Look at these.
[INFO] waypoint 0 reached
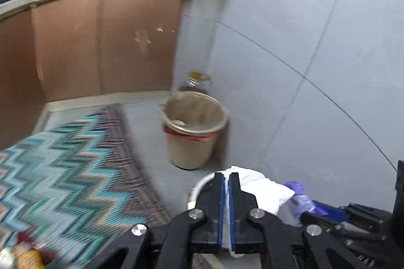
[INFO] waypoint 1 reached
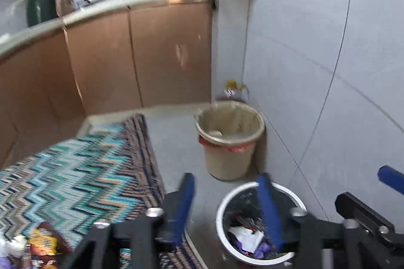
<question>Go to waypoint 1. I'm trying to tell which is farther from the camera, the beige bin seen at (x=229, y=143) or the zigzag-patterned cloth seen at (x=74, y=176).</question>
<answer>the beige bin</answer>
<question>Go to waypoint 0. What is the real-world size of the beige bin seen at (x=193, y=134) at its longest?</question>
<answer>13.8 inches</answer>
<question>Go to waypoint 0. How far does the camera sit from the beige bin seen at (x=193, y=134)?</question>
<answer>24.9 inches</answer>
